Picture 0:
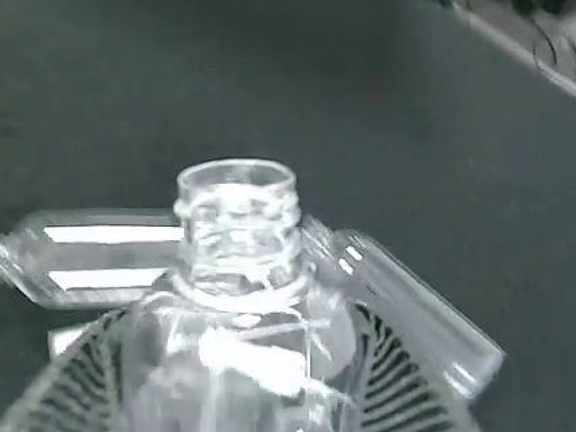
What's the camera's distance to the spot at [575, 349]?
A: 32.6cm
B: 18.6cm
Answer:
A
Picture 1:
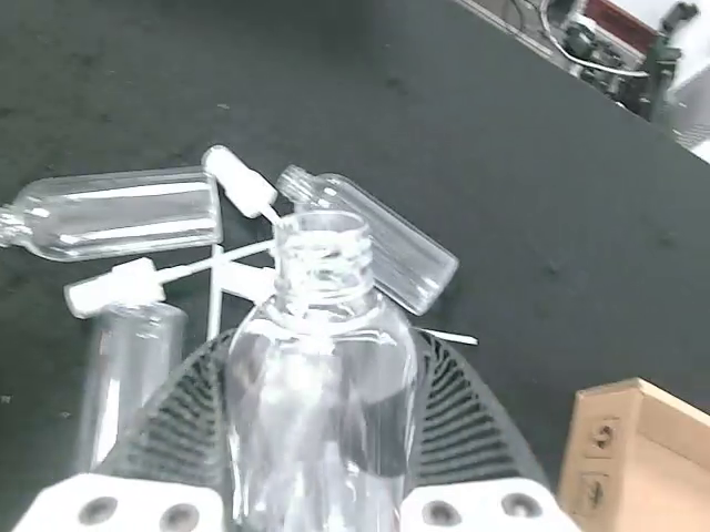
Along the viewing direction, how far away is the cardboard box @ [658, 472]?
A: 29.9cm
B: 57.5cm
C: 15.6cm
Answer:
A
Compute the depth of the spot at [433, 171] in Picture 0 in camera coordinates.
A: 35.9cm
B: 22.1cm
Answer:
A
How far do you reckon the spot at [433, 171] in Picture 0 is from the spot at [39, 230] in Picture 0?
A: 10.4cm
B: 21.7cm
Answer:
B
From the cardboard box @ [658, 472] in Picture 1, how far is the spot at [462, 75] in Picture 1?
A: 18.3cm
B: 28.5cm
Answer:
B
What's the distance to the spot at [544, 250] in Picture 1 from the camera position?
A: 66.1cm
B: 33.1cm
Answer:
B
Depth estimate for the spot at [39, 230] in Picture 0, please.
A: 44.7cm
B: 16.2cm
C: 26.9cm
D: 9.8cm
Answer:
C
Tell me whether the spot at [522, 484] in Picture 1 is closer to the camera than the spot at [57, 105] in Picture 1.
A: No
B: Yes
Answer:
B
